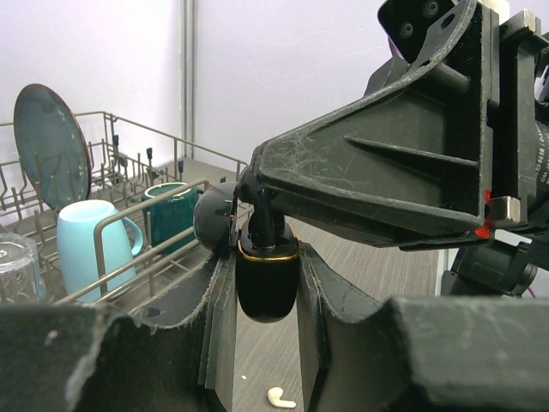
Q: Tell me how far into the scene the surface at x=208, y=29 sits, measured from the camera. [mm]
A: 860 mm.
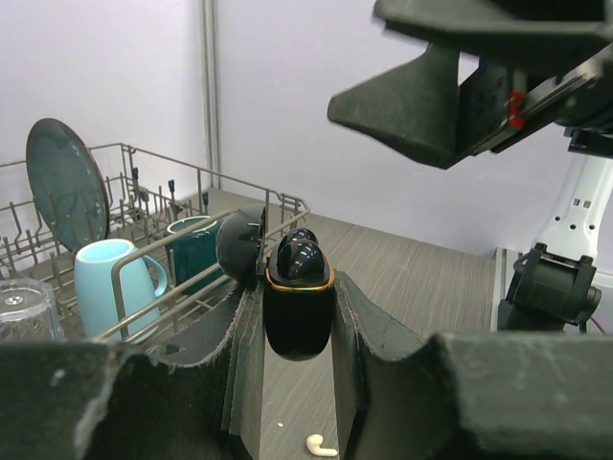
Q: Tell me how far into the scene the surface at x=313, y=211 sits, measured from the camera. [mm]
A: 928 mm.
